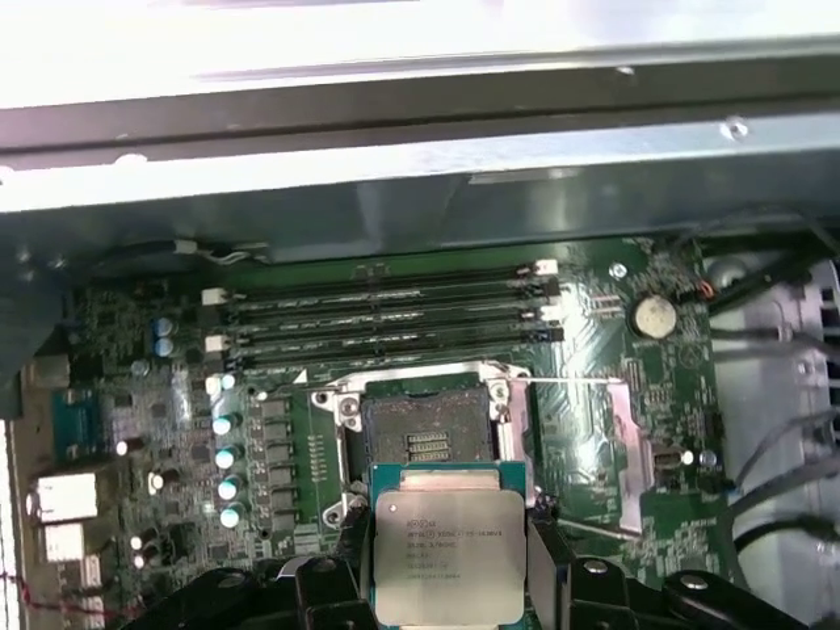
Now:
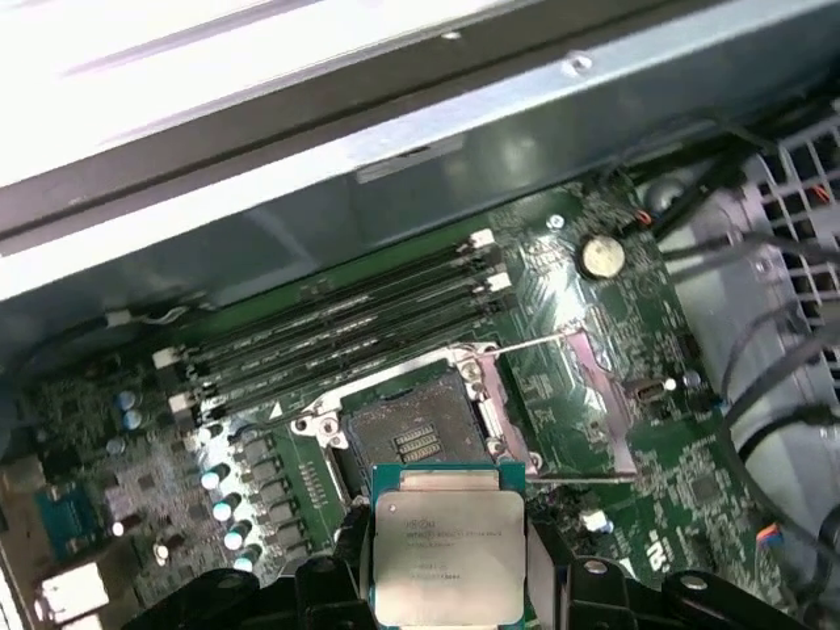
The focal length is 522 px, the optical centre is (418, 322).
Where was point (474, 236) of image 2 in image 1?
[539, 263]
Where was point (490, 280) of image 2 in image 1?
[542, 309]
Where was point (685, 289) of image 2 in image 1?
[724, 370]
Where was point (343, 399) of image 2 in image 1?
[368, 384]
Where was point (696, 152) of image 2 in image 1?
[769, 241]
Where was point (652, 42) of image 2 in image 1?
[812, 127]
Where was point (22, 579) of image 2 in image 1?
[22, 470]
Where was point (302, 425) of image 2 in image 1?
[322, 398]
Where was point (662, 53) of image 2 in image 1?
[818, 139]
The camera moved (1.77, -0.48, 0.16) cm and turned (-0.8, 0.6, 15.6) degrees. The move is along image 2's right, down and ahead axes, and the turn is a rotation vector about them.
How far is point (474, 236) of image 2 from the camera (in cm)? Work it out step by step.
In image 1: (539, 263)
Lens distortion: small
Corrected for the turn = (539, 263) rotated by (0.8, -0.6, -15.6) degrees = (512, 226)
Parallax in x = 512 - 474 = 38 px
Pixels from centre = 512 - 418 = 94 px
Depth = (focal length × move right - pixels from centre × move ahead) / parallax = (522 × 1.77 - 94 × 0.16) / 38 = (923.94 - 15.04) / 38 = 908.9 / 38 = 23.9 cm
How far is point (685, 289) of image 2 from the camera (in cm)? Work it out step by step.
In image 1: (724, 370)
Lens distortion: small
Corrected for the turn = (724, 370) rotated by (0.8, -0.6, -15.6) degrees = (717, 280)
Parallax in x = 717 - 685 = 32 px
Pixels from centre = 717 - 418 = 299 px
Depth = (focal length × move right - pixels from centre × move ahead) / parallax = (522 × 1.77 - 299 × 0.16) / 32 = (923.94 - 47.84) / 32 = 876.1 / 32 = 27.4 cm
